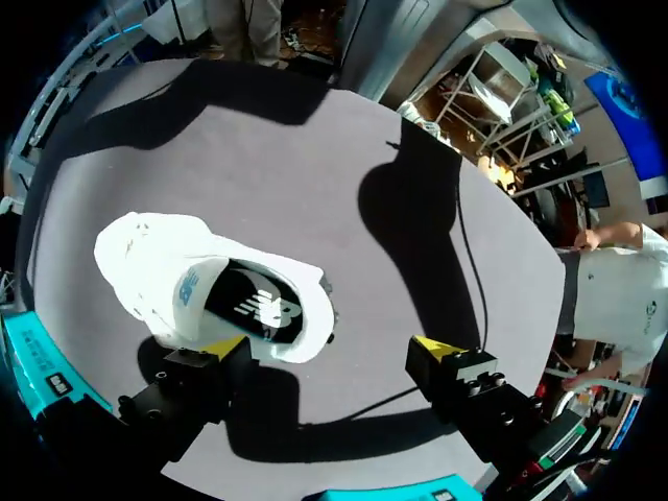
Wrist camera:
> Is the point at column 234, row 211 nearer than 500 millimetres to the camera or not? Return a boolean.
true
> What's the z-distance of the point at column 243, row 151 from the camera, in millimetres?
241
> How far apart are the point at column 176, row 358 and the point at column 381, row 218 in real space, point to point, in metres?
0.256
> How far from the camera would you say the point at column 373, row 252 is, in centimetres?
26.6
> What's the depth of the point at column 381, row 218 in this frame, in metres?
0.271
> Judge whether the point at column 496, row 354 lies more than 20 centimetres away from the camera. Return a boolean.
true
